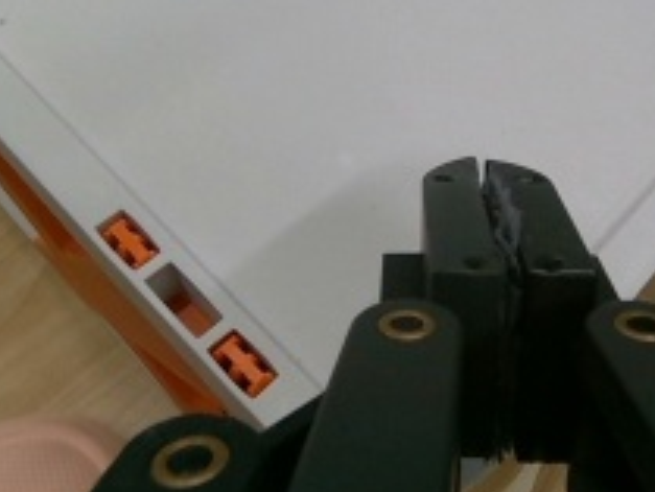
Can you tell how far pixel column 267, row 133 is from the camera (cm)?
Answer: 11.7
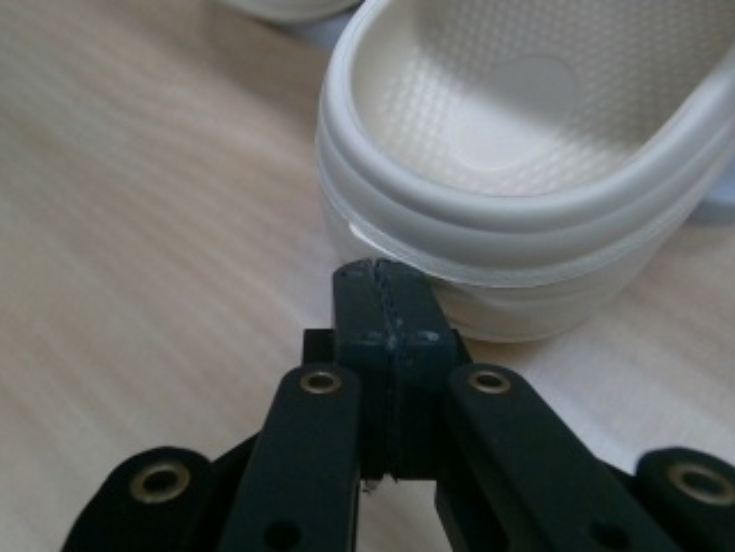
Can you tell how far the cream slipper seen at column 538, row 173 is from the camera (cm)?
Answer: 13.8
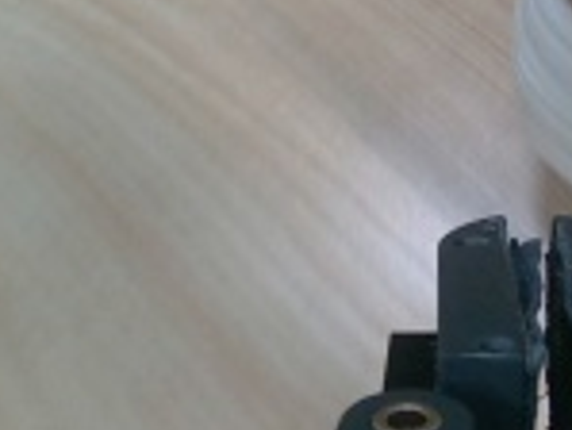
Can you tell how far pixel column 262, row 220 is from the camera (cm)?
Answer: 22.6
